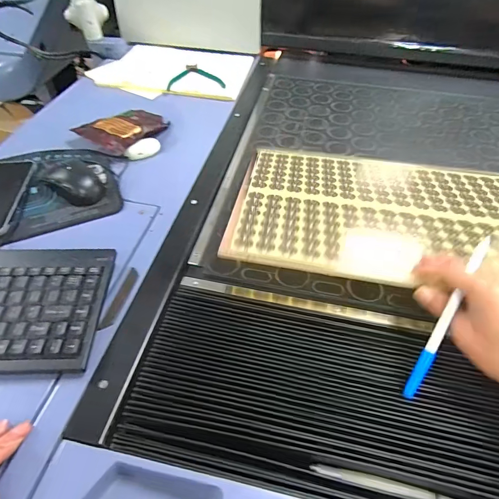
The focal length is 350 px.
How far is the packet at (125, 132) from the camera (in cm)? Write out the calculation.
Edge pixels: (70, 130), (169, 123)
True size across the view ≈ 18.7 cm
Apparent size = sqrt((169 - 70)^2 + (130 - 123)^2) = 99 px
Distance = focal length * true size / apparent size = 350 * 18.7 / 99 = 66.1 cm
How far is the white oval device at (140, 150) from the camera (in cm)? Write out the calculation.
Edge pixels: (124, 155), (160, 143)
True size across the view ≈ 6.9 cm
Apparent size = sqrt((160 - 124)^2 + (155 - 143)^2) = 38 px
Distance = focal length * true size / apparent size = 350 * 6.9 / 38 = 63.6 cm
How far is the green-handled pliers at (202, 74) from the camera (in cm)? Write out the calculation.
Edge pixels: (166, 87), (225, 84)
True size across the view ≈ 13.6 cm
Apparent size = sqrt((225 - 166)^2 + (87 - 84)^2) = 59 px
Distance = focal length * true size / apparent size = 350 * 13.6 / 59 = 80.7 cm
